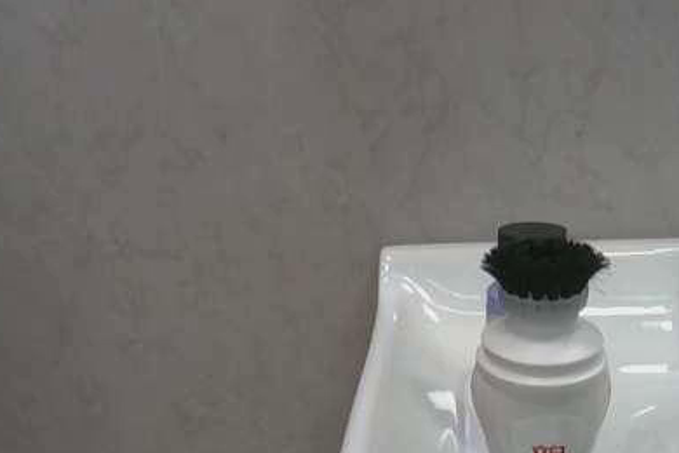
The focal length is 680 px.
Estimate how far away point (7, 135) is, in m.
0.504
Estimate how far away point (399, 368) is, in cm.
41.2
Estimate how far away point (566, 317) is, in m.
0.213
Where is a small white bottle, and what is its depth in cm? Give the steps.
Position in the image: (538, 378)
Edge pixels: (477, 415), (605, 415)
Apparent size = 605 - 477 = 128 px
Physical size ~ 4.2 cm
Depth = focal length * physical size / apparent size = 680 * 4.2 / 128 = 22.3 cm
